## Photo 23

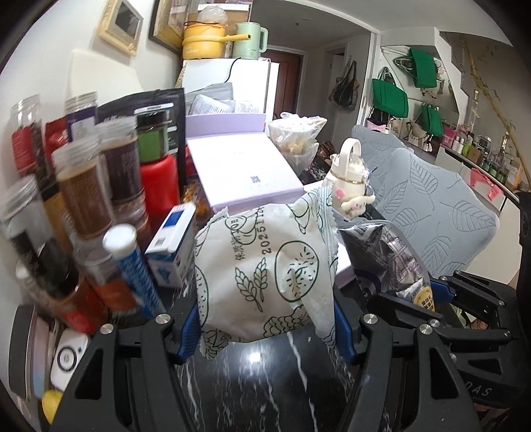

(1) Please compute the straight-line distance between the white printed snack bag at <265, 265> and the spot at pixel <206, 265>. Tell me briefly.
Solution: Roughly 25 millimetres.
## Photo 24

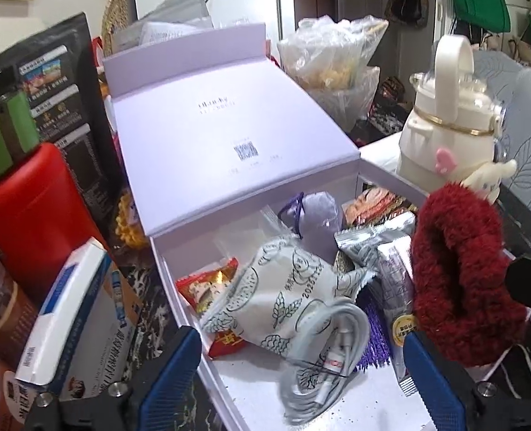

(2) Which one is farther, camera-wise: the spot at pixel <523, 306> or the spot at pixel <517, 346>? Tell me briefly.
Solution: I think the spot at pixel <517, 346>.
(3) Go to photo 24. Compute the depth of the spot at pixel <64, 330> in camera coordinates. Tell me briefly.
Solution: Around 134 millimetres.
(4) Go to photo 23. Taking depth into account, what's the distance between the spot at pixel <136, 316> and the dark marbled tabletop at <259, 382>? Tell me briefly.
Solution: Roughly 189 millimetres in a straight line.
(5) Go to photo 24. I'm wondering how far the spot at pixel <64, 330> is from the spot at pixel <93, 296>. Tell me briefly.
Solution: Close to 37 millimetres.
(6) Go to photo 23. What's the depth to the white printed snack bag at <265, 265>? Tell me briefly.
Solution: The camera is 79 millimetres from the white printed snack bag at <265, 265>.
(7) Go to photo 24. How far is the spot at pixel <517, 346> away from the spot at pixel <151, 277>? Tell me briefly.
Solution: It comes to 341 millimetres.
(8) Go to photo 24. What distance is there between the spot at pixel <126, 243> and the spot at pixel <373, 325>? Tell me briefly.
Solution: Around 248 millimetres.
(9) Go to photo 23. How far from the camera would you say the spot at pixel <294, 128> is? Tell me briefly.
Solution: About 533 millimetres from the camera.
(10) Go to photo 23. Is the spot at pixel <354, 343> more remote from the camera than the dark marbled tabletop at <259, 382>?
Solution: No.
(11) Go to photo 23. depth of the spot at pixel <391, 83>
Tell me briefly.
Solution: 1392 millimetres or so.
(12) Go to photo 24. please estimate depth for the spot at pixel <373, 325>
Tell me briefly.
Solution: Estimated at 181 millimetres.
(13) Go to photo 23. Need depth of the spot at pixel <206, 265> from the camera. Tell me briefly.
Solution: 81 millimetres from the camera.
